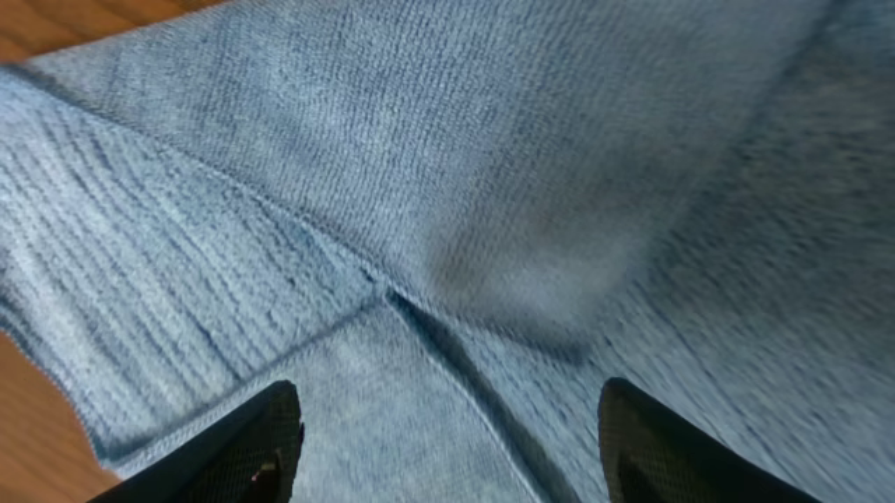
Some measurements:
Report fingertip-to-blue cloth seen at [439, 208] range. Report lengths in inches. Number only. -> 2.4
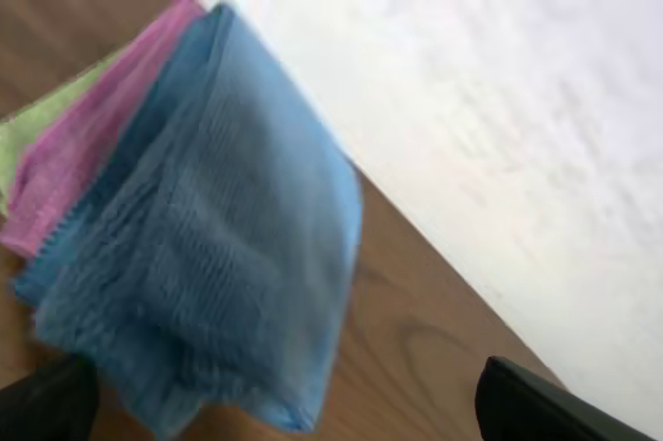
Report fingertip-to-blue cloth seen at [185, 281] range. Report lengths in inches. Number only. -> 1.9
